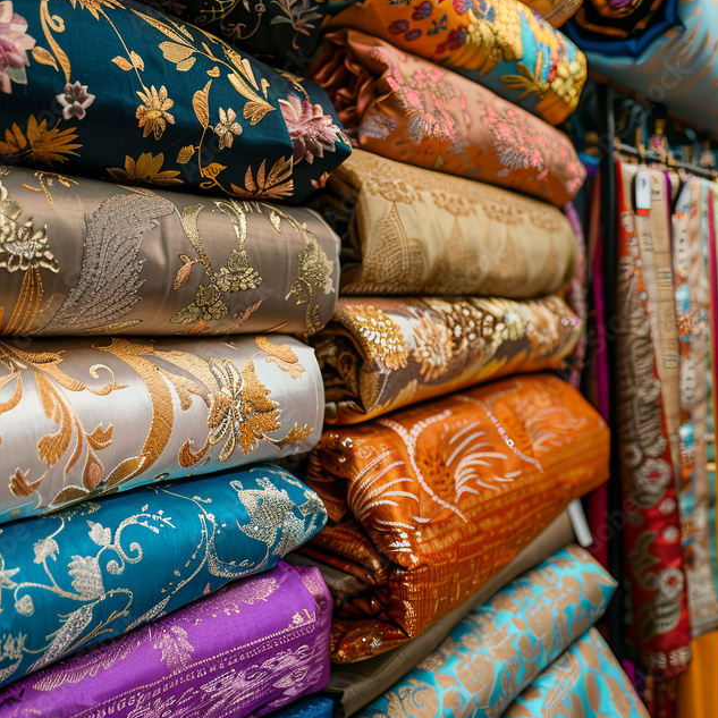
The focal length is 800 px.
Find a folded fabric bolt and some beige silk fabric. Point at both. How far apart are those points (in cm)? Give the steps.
Folded fabric bolt: at (445, 499), depth ≈ 95.9 cm
Beige silk fabric: at (434, 348), depth ≈ 99.4 cm
Gap in the image plane ≈ 18.2 cm
Depth gap = 99.4 - 95.9 = 3.5 cm
Distance = sqrt(gap in the image plane^2 + depth gap^2) = sqrt(18.2^2 + 3.5^2) = 18.5 cm
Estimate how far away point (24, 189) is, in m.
0.643
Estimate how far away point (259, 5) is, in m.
0.810
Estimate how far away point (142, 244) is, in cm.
70.7
